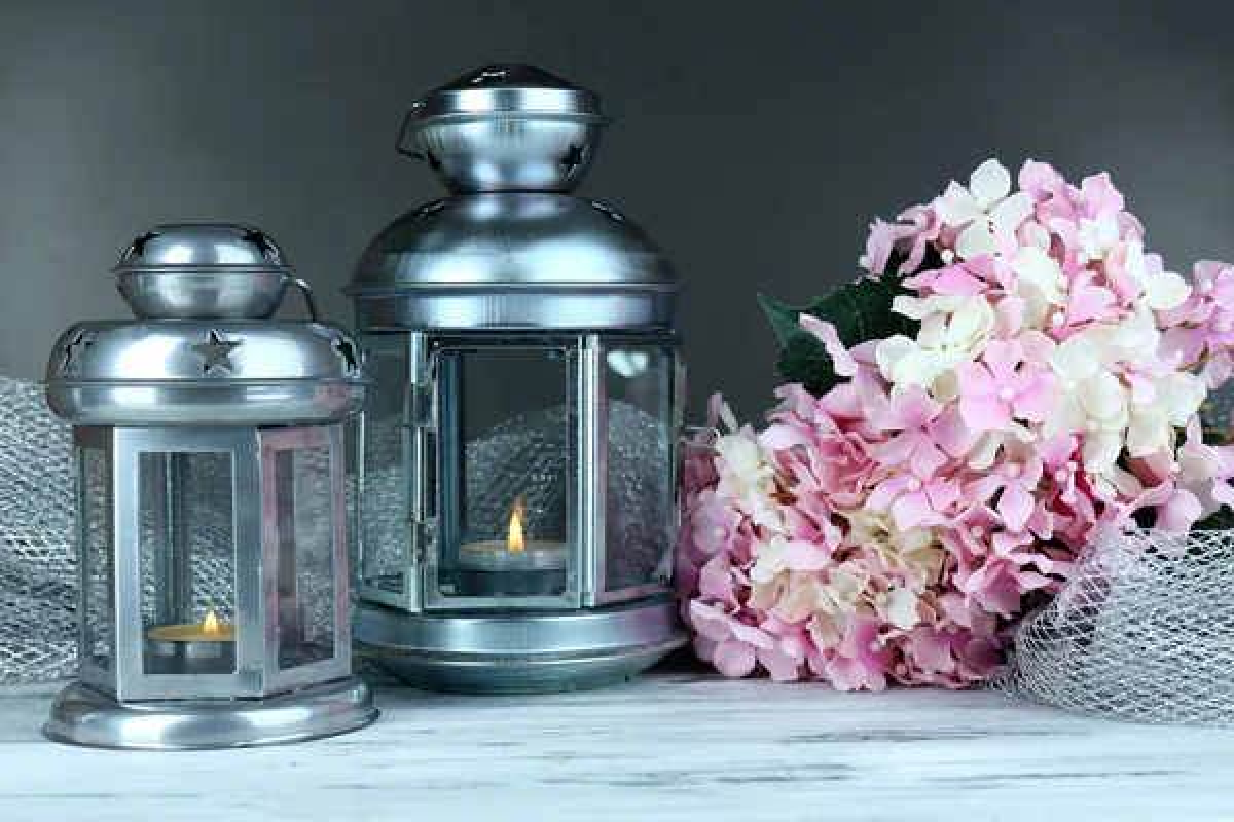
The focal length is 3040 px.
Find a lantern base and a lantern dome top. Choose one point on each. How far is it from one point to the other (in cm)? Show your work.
Lantern base: at (519, 648), depth ≈ 102.6 cm
Lantern dome top: at (513, 268), depth ≈ 101.9 cm
Offset in the image plane ≈ 12.8 cm
Depth offset = 102.6 − 101.9 = 0.7 cm
Distance = √(offset in the image plane² + depth offset²) = √(12.8² + 0.7²) = 12.8 cm
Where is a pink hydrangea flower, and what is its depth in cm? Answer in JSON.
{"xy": [959, 440], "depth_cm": 100.0}
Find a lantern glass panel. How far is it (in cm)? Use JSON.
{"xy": [502, 471], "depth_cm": 110.5}
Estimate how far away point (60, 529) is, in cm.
108.4
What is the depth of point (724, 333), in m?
1.345
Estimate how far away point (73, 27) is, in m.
1.310
